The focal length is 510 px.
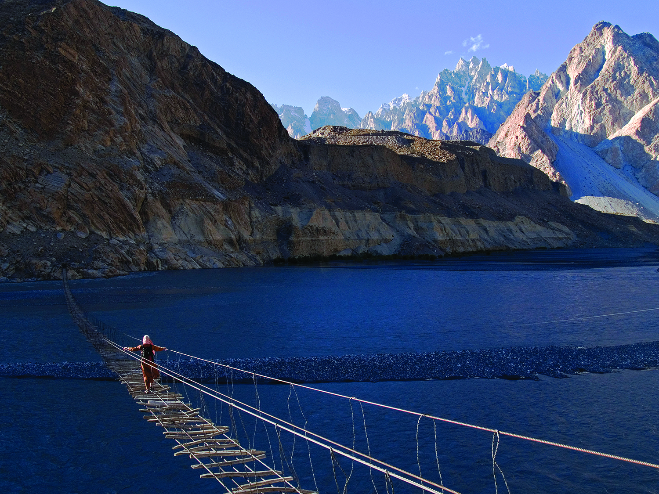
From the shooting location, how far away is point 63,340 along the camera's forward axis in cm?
1998

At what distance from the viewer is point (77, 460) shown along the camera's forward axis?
401 inches

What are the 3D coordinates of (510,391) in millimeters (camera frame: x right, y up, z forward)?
(4910, -3926, 13836)

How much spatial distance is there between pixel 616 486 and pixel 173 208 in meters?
51.1

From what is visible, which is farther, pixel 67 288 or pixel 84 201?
pixel 84 201

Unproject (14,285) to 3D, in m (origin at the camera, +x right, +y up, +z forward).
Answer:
(-22.69, -2.79, 36.72)

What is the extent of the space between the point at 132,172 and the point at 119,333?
35146mm

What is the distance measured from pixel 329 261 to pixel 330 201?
1180 cm

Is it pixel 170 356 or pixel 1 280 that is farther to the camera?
pixel 1 280

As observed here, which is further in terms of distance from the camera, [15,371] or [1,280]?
[1,280]

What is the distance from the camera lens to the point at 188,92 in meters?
73.9

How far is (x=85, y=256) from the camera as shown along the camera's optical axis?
42.6 m

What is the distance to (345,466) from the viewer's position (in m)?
10.2

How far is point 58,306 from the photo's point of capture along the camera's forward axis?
27.8 meters

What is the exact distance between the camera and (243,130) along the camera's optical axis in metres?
77.9

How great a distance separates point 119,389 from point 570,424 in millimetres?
11697

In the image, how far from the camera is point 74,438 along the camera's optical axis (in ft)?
36.6

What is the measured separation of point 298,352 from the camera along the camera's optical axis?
1820cm

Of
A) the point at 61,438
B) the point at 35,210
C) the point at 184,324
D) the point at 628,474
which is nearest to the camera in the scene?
the point at 628,474

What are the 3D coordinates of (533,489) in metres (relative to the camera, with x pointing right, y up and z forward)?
(3.58, -4.26, 8.95)

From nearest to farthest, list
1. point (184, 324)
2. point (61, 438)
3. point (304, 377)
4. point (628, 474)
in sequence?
point (628, 474), point (61, 438), point (304, 377), point (184, 324)

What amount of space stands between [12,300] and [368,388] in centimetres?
2525

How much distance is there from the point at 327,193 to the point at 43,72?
133 feet
